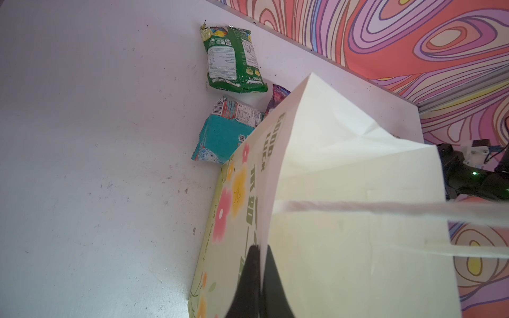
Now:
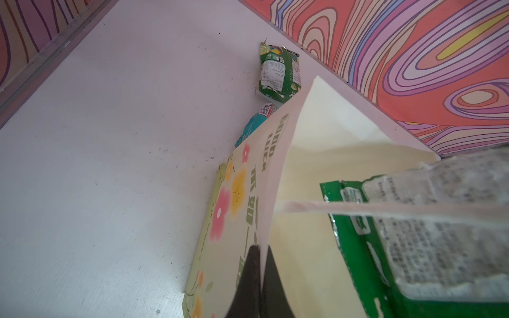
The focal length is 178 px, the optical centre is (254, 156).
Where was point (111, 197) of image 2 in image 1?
[51, 260]
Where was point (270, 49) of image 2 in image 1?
[212, 33]
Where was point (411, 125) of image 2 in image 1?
[384, 81]
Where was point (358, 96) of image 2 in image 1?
[326, 63]
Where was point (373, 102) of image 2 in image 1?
[342, 66]
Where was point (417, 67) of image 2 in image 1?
[380, 18]
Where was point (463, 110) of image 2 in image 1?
[434, 55]
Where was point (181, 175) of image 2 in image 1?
[136, 208]
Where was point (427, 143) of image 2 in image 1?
[402, 95]
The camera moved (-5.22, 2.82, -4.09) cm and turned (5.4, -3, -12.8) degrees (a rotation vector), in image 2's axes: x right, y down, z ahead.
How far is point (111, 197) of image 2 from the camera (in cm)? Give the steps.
Match in image 1: (51, 260)
Lens distortion: small, but non-square pixels can throw off triangulation
Estimated depth ≈ 27.1 cm
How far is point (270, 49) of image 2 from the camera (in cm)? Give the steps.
Match in image 1: (212, 33)
Lens distortion: small, but non-square pixels can throw off triangulation
Estimated depth ≈ 41.8 cm
